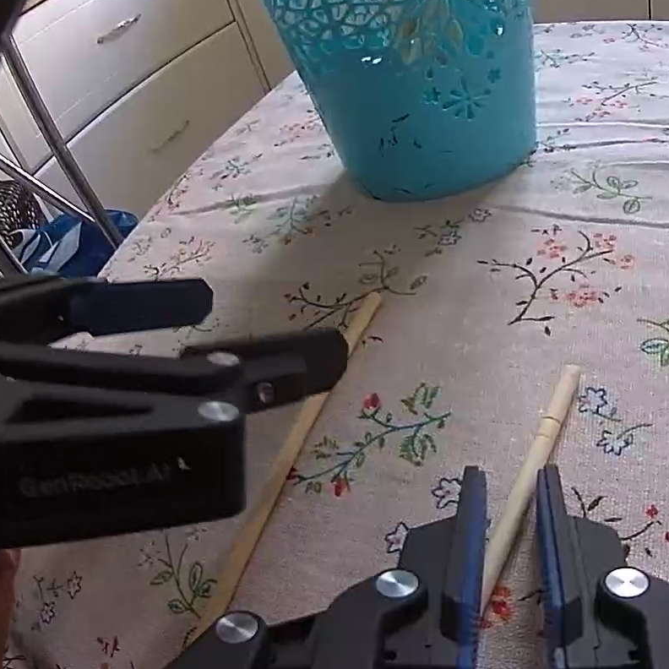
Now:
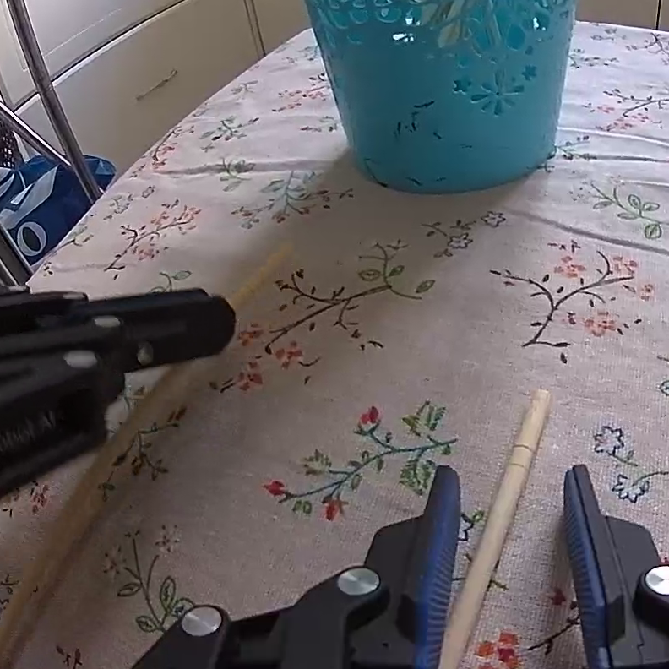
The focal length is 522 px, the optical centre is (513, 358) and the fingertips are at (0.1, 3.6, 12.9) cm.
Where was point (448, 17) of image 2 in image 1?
[411, 35]
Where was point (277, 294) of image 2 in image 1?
[287, 306]
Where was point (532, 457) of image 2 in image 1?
[520, 422]
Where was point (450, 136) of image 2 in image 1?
[429, 144]
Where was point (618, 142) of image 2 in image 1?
[597, 130]
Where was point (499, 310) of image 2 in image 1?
[486, 295]
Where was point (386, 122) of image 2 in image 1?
[369, 139]
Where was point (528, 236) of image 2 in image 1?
[512, 226]
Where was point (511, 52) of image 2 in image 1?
[473, 59]
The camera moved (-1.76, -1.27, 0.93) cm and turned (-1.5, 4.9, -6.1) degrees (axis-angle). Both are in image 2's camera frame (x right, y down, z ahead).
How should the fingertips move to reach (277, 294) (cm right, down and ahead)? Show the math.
Match in image 1: (287, 306)
Lens distortion: noticeable, but triangulation still works here
Corrected for the turn = (287, 306) rotated by (1.5, -4.9, 6.1) degrees = (239, 262)
Parallax in x = 239 − 277 = -38 px
Pixels from centre = 239 − 513 = -274 px
Depth = (focal length × move right − pixels from centre × move ahead) / parallax = (522 × (-1.76) − (-274) × 0.93) / (-38) = (-918.72 − (-254.82)) / (-38) = -663.9 / (-38) = 17.5 cm
Right of the camera ≈ -8.6 cm
Down from the camera ≈ -2.3 cm
From the fingertips = (right, down, depth) − fingertips = (-8.6, -2.3, 17.5) − (0.1, 3.6, 12.9) = (-8.7, -5.9, 4.6) cm
Would the fingertips close on that exact spot? no
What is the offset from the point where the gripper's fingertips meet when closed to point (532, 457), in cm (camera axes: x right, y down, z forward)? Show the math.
Match in image 1: (520, 422)
Lens distortion: small
Corrected for the turn = (520, 422) rotated by (1.5, -4.9, 6.1) degrees = (469, 406)
Parallax in x = 469 − 532 = -63 px
Pixels from centre = 469 − 513 = -44 px
Depth = (focal length × move right − pixels from centre × move ahead) / parallax = (522 × (-1.76) − (-44) × 0.93) / (-63) = (-918.72 − (-40.92)) / (-63) = -877.8 / (-63) = 13.9 cm
Right of the camera = (x − centre x) × depth / focal length = (532 − 513) × 13.9 / 522 = 0.5 cm
Down from the camera = (y − centre y) × depth / focal length = (457 − 358) × 13.9 / 522 = 2.6 cm
From the fingertips = (right, down, depth) − fingertips = (0.5, 2.6, 13.9) − (0.1, 3.6, 12.9) = (0.4, -1.0, 1.0) cm
Would the fingertips close on that exact spot? maybe
